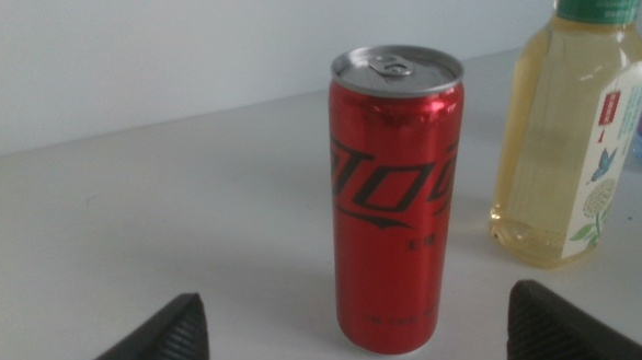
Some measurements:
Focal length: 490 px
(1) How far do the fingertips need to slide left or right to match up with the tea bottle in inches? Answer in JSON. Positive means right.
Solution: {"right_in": 4.7}
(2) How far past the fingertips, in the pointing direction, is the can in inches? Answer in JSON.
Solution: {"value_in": 3.5}
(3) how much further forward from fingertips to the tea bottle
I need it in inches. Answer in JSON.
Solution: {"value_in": 6.6}
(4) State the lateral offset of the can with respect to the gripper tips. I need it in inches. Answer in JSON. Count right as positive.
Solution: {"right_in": 0.7}
